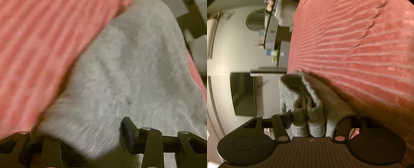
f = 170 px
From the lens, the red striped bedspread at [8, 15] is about 4.9 in away.
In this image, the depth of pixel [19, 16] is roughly 5.2 in.
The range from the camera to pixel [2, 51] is 4.6 in.
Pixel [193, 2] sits 45.8 in from the camera.
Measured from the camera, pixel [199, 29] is 51.4 in away.
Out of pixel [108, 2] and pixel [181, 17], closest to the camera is pixel [108, 2].
